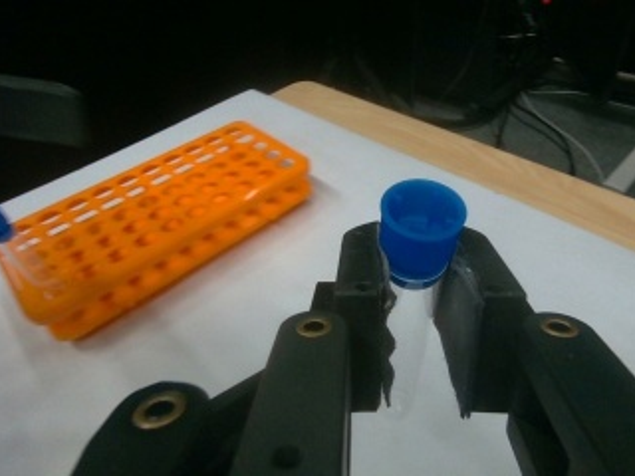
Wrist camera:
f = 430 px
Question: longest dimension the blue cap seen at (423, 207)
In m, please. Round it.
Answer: Looks like 0.02m.

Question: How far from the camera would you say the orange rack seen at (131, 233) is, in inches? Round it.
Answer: Depth: 13in.

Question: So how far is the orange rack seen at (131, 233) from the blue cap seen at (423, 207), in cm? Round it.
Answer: I'd say 33cm.

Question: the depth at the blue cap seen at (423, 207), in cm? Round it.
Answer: That's 8cm.

